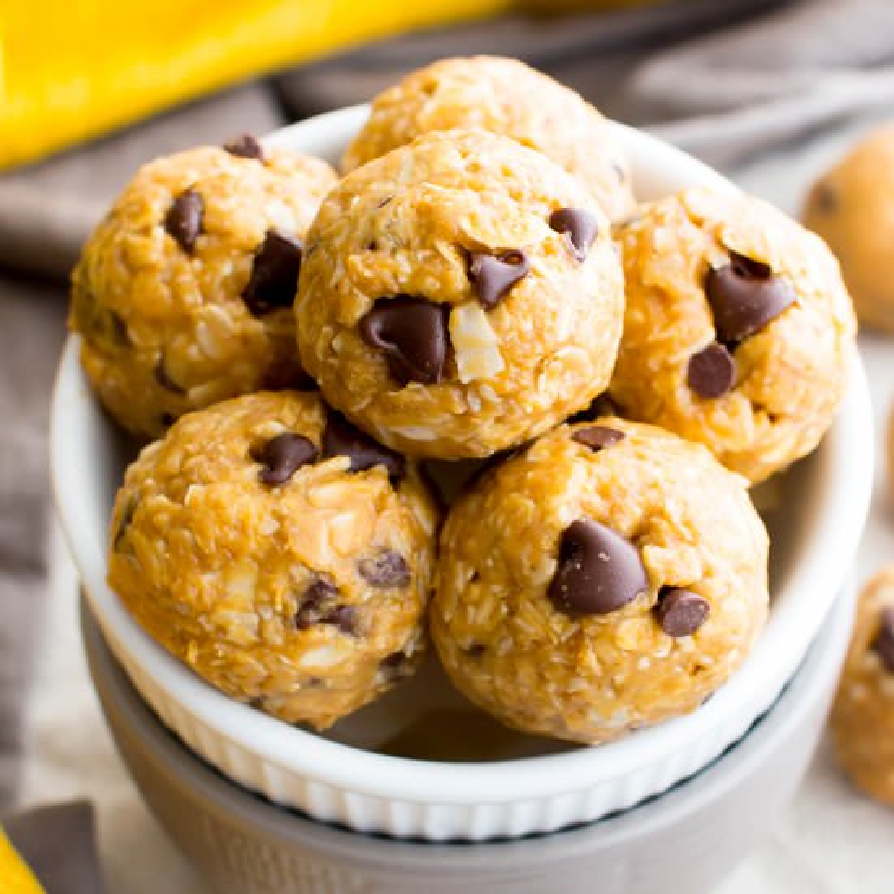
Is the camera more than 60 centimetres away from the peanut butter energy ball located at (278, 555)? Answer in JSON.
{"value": false}
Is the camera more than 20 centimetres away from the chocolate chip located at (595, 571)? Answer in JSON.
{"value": true}
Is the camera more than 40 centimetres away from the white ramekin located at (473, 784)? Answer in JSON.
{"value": false}
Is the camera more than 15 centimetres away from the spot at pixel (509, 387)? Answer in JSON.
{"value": true}
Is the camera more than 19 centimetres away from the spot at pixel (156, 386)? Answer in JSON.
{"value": true}
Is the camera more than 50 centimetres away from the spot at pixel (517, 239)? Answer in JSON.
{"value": false}
